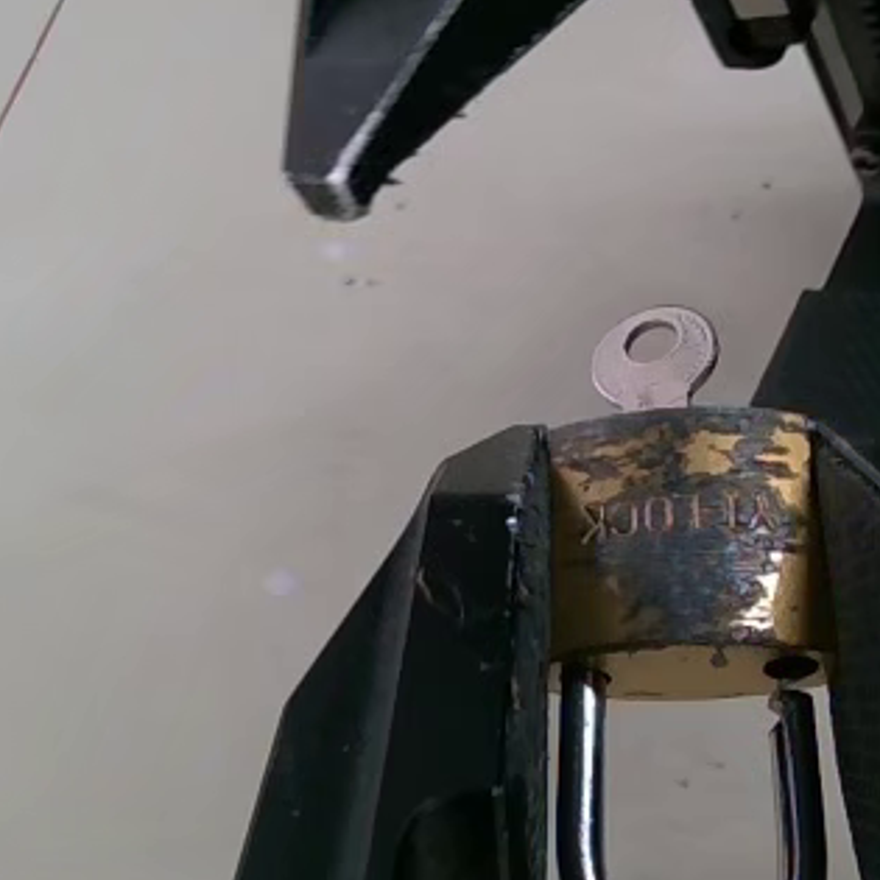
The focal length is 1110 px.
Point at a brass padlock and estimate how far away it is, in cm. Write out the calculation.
Position in the image: (688, 537)
Opposite edges: (688, 409), (692, 696)
Size in the image = √((692 - 688)² + (696 - 409)²) = 287 px
True size ≈ 2.4 cm
Depth = focal length · true size / size in the image = 1110 · 2.4 / 287 = 9.3 cm
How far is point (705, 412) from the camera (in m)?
0.092
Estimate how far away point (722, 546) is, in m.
0.087
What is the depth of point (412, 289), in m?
0.252
